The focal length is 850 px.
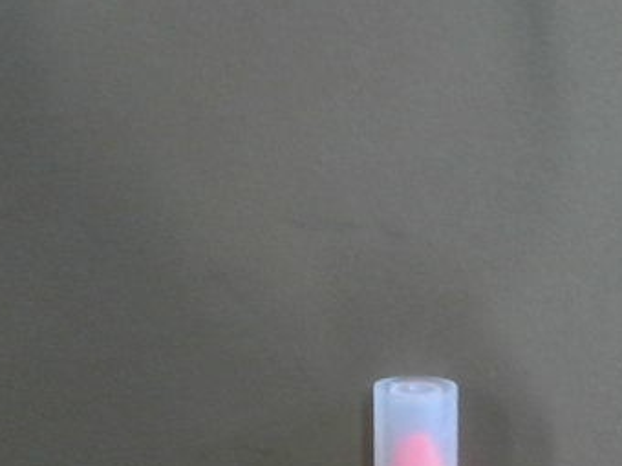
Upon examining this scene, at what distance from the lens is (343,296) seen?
16.7 cm

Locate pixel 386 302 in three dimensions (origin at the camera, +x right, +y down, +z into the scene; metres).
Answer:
(0.015, 0.014, 0.166)

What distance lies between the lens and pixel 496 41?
160 mm

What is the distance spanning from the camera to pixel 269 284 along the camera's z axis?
0.17m

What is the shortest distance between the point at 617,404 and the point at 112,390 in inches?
3.90

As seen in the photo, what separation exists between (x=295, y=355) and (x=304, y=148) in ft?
0.13

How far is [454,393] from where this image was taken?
0.16 m

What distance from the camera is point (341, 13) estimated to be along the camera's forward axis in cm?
16.3

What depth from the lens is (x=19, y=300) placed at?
17.2 cm

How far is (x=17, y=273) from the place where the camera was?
17.2 cm

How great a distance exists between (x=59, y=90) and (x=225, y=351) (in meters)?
0.06

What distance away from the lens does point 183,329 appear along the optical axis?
0.17m

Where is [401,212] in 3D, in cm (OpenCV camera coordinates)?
(1.8, -0.4, 16.4)

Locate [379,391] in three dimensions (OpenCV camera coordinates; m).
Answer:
(0.013, 0.031, 0.165)

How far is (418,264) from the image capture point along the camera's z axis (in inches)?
6.49

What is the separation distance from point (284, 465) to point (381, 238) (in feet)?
0.16

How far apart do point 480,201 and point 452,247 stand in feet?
0.03

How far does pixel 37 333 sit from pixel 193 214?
39mm
